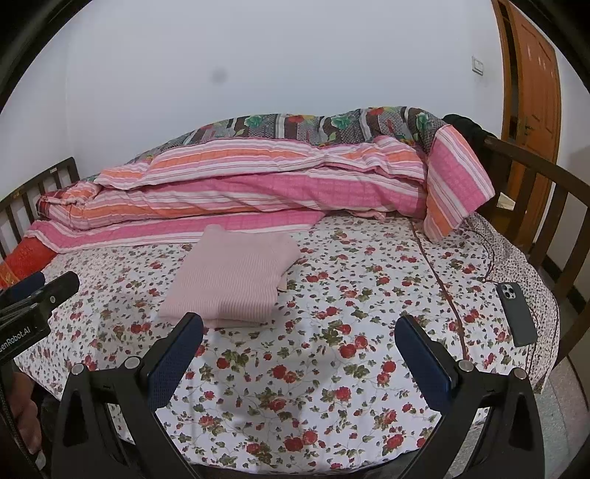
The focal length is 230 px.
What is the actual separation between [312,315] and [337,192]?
1.149 ft

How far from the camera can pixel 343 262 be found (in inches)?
17.85

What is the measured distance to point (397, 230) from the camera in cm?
57.3

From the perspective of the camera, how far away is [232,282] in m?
0.35

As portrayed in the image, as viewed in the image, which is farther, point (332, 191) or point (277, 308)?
point (332, 191)

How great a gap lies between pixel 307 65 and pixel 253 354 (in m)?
0.90

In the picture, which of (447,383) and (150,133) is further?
(150,133)

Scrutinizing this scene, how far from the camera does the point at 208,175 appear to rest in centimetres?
54.4

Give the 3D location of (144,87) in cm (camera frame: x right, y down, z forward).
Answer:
(-67.0, -70.8, 60.8)

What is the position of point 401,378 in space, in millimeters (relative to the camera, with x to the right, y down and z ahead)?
(135, 169, 246)

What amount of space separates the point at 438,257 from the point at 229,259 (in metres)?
0.46

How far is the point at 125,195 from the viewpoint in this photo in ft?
1.81

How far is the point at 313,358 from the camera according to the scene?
0.28m

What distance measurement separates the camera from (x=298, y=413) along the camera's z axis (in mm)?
225

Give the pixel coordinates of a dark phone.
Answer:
(516, 313)

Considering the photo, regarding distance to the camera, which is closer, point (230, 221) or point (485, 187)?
point (485, 187)

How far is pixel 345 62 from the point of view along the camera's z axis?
2.058ft

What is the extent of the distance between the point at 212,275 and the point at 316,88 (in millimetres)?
744
